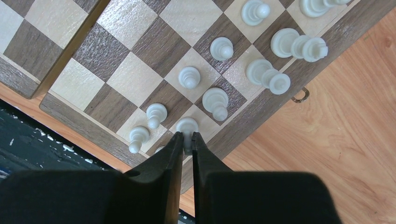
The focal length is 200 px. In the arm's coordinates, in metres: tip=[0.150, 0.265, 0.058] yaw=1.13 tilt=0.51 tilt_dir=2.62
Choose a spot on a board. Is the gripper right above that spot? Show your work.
Board: pixel (254, 119)
Where the gripper would land: (188, 131)
Offset right in the image ≈ 0.054 m
Offset up in the image ≈ 0.007 m
Image right, in the arm's axes = (cos(yaw), sin(yaw)) = (cos(1.13), sin(1.13)) = (0.427, 0.904)
Image up, in the arm's axes = (-sin(yaw), cos(yaw)) = (-0.904, 0.427)
Move = offset right × image right + offset up × image up = 0.054 × (0.427, 0.904) + 0.007 × (-0.904, 0.427) = (0.017, 0.052) m
New position = tip + move = (0.150, 0.265) + (0.017, 0.052) = (0.167, 0.317) m
Length of the move = √(0.017² + 0.052²) = 0.055 m
Lined up (within 0.02 m)? 0.055 ≥ 0.02, so no
